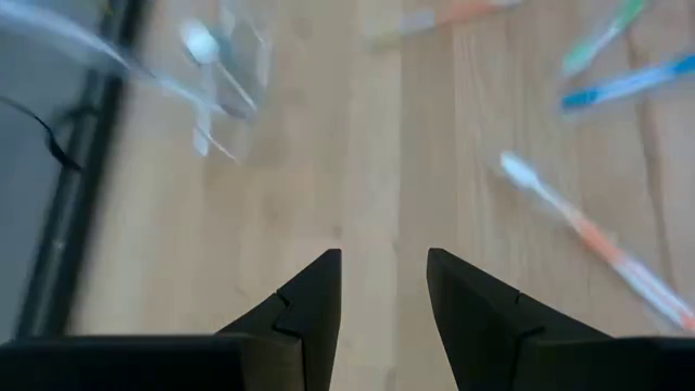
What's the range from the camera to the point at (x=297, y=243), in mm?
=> 307 mm.
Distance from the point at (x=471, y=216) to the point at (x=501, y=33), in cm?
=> 17.2 cm.
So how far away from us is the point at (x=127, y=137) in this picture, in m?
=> 0.372 m.
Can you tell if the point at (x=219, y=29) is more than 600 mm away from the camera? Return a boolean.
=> False
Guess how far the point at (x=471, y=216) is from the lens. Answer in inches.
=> 11.1 in.
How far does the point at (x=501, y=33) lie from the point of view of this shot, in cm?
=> 31.6 cm.
